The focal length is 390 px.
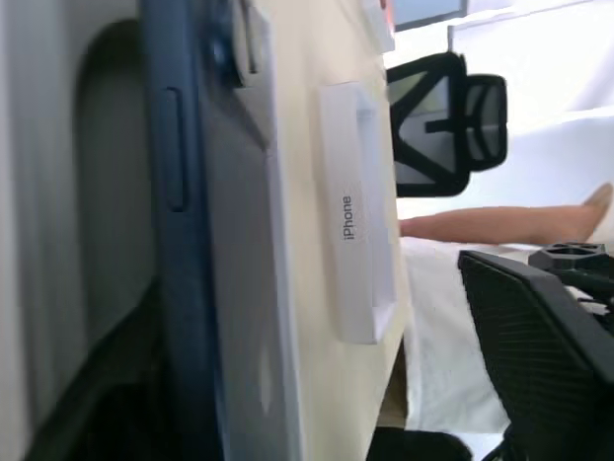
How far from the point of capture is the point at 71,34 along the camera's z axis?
0.075 m

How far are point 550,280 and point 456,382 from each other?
2.113 ft

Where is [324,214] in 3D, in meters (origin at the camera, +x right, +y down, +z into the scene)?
(0.011, -0.010, 0.250)

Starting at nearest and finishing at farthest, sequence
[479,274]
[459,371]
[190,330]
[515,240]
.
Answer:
[190,330] < [479,274] < [459,371] < [515,240]

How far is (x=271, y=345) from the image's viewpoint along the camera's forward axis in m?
0.093

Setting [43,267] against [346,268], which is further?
[346,268]

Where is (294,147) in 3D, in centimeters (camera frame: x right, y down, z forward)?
(-0.6, -4.4, 20.7)

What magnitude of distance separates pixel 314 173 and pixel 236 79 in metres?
0.160

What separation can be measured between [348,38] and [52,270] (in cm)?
33.4

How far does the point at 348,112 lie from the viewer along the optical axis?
0.854 feet

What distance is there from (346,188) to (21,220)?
21.9 cm

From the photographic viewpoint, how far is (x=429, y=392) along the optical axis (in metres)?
0.645

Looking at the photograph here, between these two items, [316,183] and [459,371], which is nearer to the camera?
[316,183]

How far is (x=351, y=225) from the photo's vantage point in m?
0.269

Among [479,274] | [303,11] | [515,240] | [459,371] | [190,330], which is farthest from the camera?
[515,240]

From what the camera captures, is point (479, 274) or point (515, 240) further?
point (515, 240)

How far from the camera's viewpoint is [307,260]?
0.219 metres

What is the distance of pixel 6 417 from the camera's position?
0.064 metres

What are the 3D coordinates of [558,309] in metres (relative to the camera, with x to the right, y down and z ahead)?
(0.043, 0.013, 0.065)

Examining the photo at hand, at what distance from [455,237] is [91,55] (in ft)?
2.660

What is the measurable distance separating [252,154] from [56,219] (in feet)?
0.132

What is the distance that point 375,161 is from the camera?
0.322m

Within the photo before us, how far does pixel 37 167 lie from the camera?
69 millimetres
